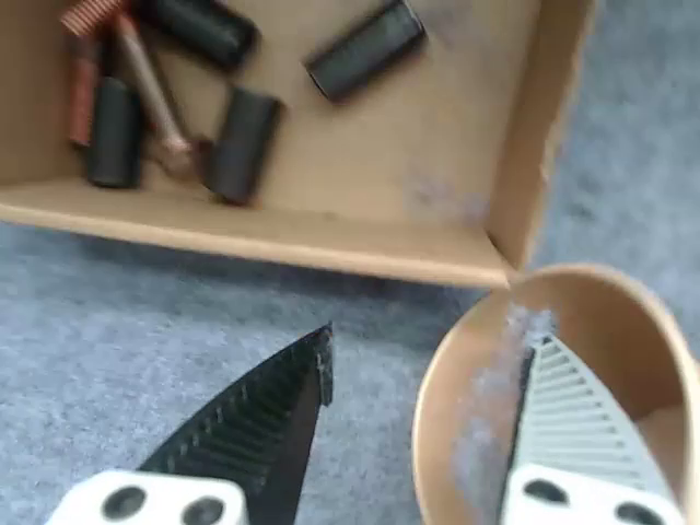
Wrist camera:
Please tell me the depth of point 383,191 as seen from the camera. In cm, please. Leave out the unit. 17
Please tell me the depth of point 538,187 as seen from the camera. In cm, please. Leave out the unit. 12
Please tell me the depth of point 113,508 as seen from the camera. In cm, please. Leave out the unit. 7
Please tell me the depth of point 112,181 as seen from the camera. In cm, please. Leave out the unit. 17
Please tell me the depth of point 165,205 as seen from the camera. In cm, please. Leave out the unit. 16
